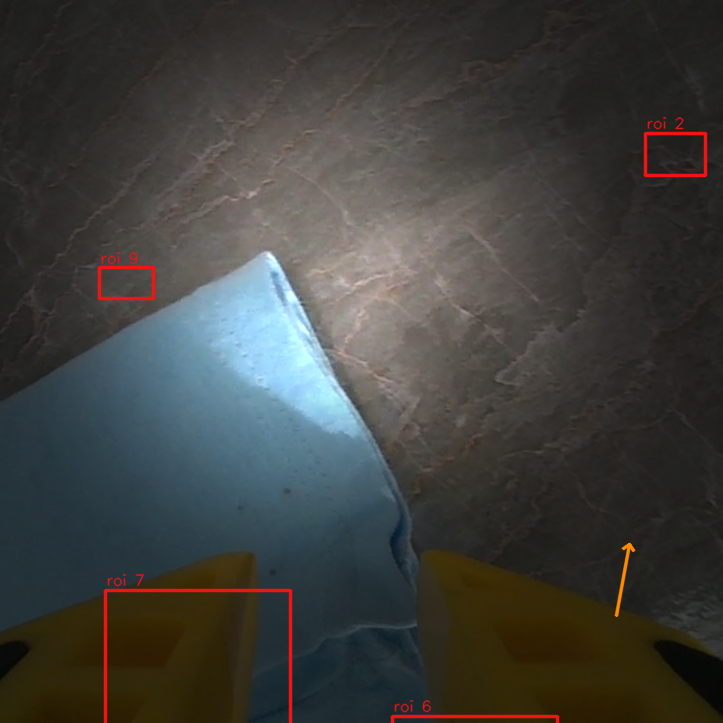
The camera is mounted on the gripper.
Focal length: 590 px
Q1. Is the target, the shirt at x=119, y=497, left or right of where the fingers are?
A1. left

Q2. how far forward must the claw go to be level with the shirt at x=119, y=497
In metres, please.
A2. 0.068

